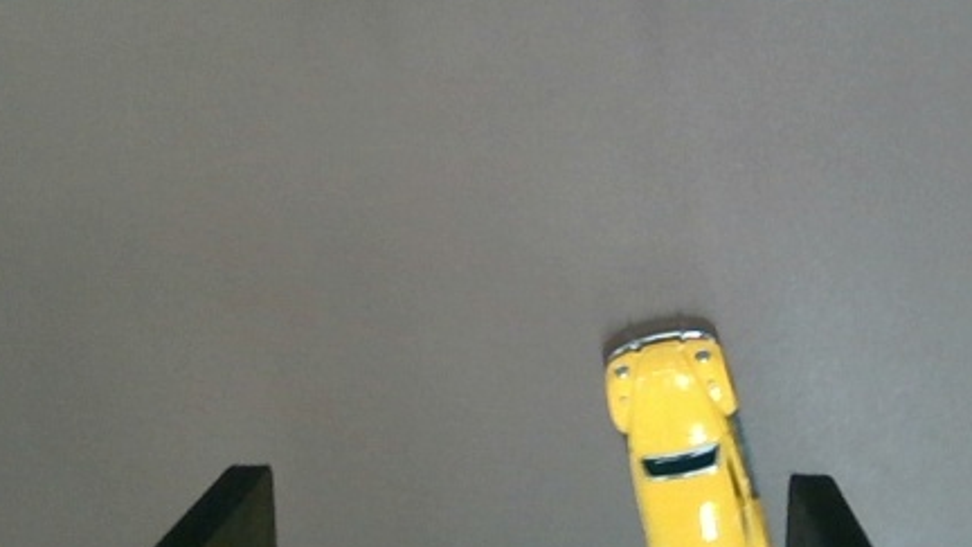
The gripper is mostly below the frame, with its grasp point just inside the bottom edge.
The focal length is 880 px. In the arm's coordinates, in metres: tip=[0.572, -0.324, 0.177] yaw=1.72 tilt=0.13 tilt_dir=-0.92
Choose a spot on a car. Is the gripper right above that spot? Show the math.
Car: at (687, 467)
Spot straight below the gripper: (614, 280)
Gap right in the picture ≈ 0.028 m
Gap up in the picture ≈ -0.062 m
Picture right, in the arm's axes = (cos(yaw), sin(yaw)) = (cos(1.72), sin(1.72)) = (-0.149, 0.989)
Picture up, in the arm's axes = (-sin(yaw), cos(yaw)) = (-0.989, -0.149)
Move = gap right × picture right + gap up × picture up = 0.028 × (-0.149, 0.989) + (-0.062) × (-0.989, -0.149) = (0.057, 0.037) m
Target = tip + move = (0.572, -0.324) + (0.057, 0.037) = (0.629, -0.287) m
Length of the move = √(0.057² + 0.037²) = 0.068 m
Lined up (within 0.02 m)? 0.068 ≥ 0.02, so no
